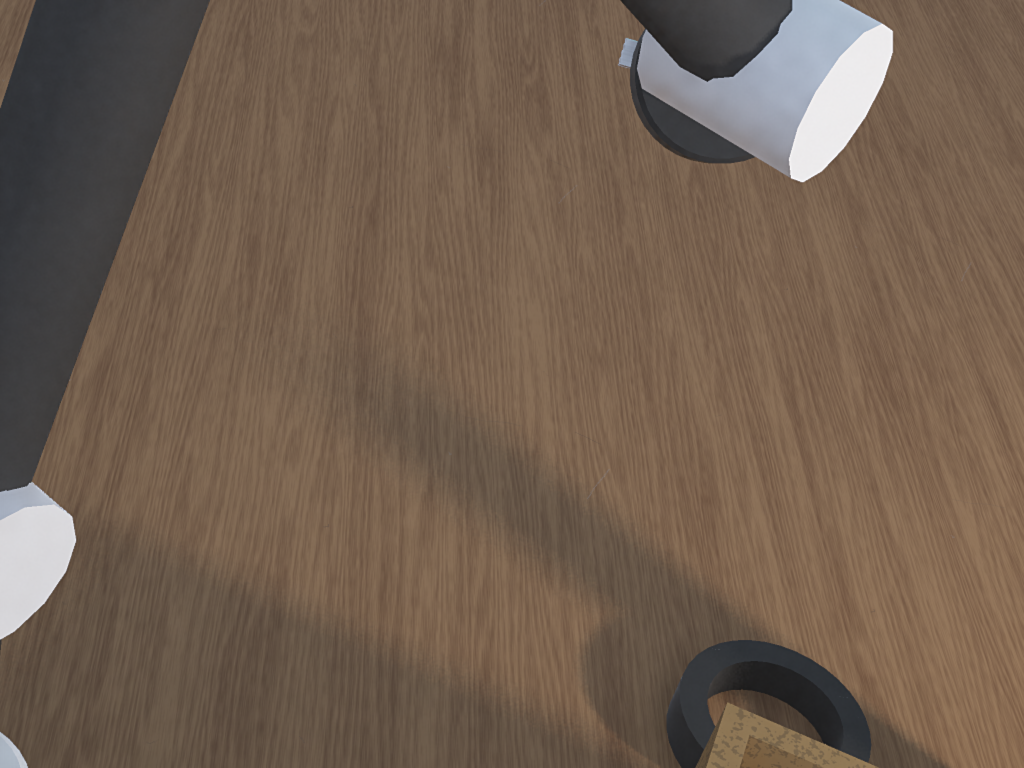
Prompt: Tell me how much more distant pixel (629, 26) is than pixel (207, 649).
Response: ~69.7 centimeters

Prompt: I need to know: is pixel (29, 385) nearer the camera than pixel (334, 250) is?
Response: yes

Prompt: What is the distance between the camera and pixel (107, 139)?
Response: ~55.8 centimeters

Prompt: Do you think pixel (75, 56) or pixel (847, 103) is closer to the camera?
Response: pixel (75, 56)

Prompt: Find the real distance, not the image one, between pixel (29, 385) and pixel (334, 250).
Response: ~59.7 centimeters

